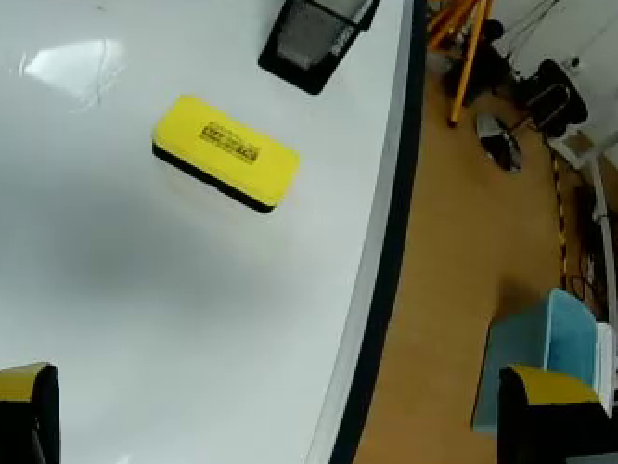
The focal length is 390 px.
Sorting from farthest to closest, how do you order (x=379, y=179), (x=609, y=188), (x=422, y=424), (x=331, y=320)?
(x=609, y=188) → (x=422, y=424) → (x=379, y=179) → (x=331, y=320)

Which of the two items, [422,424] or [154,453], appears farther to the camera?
[422,424]

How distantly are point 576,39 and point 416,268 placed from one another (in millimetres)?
2093

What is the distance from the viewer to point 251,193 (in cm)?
28.0

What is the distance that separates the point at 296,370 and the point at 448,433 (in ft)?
3.888

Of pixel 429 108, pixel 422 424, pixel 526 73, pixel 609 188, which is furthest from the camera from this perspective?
pixel 609 188

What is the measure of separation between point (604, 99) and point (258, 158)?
3.162 meters

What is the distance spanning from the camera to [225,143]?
0.940 ft

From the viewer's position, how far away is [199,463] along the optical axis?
21.8 cm

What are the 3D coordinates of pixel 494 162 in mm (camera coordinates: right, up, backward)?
(960, 341, -1832)

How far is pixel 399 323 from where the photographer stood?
4.091ft

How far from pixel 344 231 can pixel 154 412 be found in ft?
0.675

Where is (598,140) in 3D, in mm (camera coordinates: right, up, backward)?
(2451, 705, -2557)

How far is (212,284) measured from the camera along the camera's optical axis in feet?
0.880

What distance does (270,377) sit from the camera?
0.260m

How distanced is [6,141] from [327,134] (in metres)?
0.288

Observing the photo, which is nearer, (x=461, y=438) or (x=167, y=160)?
(x=167, y=160)

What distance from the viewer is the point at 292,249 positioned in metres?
0.303

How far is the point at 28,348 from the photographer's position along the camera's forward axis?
7.81 inches

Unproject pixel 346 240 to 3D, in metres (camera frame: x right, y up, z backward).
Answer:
(0.031, -0.007, -0.327)

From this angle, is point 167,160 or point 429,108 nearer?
point 167,160

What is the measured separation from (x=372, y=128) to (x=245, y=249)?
194 mm

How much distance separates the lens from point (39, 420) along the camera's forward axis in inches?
2.40
